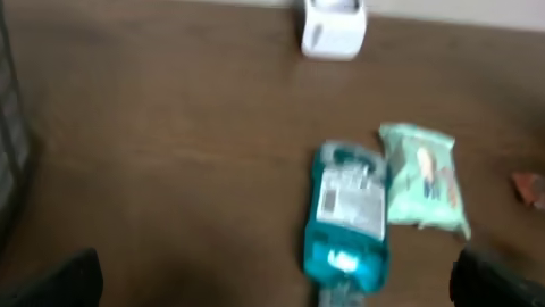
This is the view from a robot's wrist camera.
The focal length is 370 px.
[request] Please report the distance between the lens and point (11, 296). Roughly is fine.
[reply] Approx. 7 centimeters
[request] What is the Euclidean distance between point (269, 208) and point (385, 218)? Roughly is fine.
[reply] Approx. 10 centimeters
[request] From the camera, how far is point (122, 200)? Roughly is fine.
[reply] Approx. 31 centimeters
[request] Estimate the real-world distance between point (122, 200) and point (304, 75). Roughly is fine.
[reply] Approx. 28 centimeters
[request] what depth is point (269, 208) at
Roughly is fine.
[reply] Approx. 33 centimeters
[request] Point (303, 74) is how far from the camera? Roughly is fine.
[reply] Approx. 48 centimeters
